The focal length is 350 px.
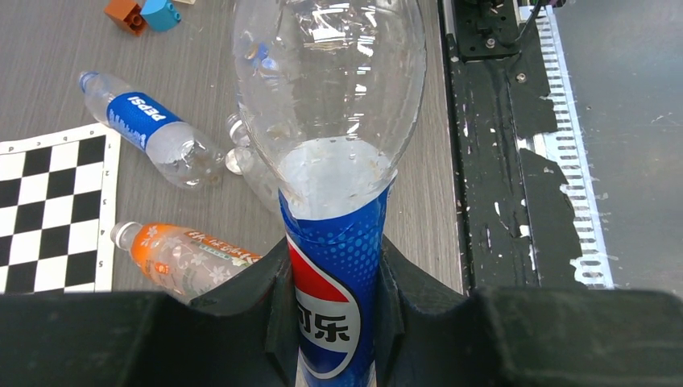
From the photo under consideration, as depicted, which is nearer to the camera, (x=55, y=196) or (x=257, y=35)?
(x=257, y=35)

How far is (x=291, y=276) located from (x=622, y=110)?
43.4 cm

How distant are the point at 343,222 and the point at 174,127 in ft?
1.11

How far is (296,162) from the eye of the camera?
0.292 ft

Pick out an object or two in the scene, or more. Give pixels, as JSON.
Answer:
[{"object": "clear bottle", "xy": [331, 105]}, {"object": "teal block", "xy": [161, 13]}, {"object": "orange block", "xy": [125, 13]}]

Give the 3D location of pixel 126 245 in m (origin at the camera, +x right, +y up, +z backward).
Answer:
(-0.217, -0.051, -0.347)

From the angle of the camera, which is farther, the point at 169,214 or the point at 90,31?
the point at 90,31

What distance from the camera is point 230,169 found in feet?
1.30

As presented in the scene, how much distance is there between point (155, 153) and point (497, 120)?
1.217 feet

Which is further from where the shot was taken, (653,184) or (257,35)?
(653,184)

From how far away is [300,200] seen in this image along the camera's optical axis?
0.09 metres

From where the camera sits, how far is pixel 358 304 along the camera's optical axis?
103mm

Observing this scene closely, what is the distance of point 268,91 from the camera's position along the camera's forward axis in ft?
0.30

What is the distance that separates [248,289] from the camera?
8.4 cm

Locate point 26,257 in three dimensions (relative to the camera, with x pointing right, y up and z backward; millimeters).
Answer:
(-368, -74, -403)

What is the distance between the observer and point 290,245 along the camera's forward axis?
0.10 m

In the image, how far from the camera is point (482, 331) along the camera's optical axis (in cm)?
3.4

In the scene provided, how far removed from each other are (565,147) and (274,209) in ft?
1.05
